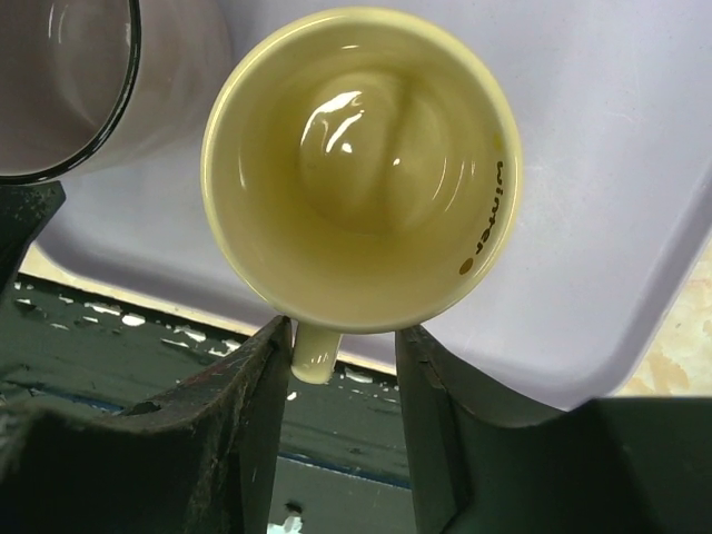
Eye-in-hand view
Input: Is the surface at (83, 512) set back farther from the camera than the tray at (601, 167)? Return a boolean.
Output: False
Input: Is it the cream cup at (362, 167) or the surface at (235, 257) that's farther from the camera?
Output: The cream cup at (362, 167) is more distant.
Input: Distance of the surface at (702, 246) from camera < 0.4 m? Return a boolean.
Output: True
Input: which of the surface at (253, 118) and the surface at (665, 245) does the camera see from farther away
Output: The surface at (665, 245), I'd say.
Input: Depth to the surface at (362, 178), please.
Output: 0.159 m from the camera.
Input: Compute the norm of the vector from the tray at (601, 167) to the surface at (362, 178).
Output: Around 0.113 m, point to point.
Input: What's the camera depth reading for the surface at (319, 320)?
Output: Its depth is about 0.118 m.
